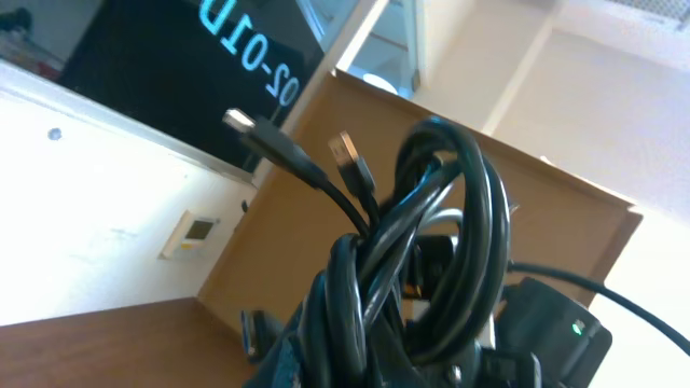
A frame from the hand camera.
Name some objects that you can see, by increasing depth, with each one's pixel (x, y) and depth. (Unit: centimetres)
black window sign: [174, 67]; 65.6 cm
white wall thermostat: [191, 234]; 85.9 cm
brown cardboard panel: [286, 237]; 99.9 cm

